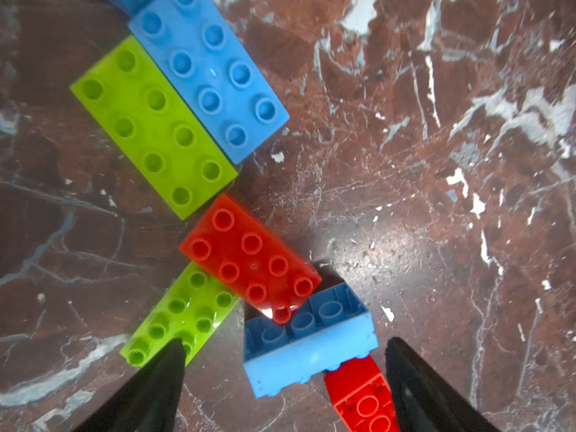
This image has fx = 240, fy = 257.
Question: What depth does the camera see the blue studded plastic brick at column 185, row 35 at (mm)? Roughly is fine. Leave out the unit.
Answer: 95

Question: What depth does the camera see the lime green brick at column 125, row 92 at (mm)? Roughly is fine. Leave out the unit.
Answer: 95

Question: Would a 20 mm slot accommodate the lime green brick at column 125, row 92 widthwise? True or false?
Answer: false

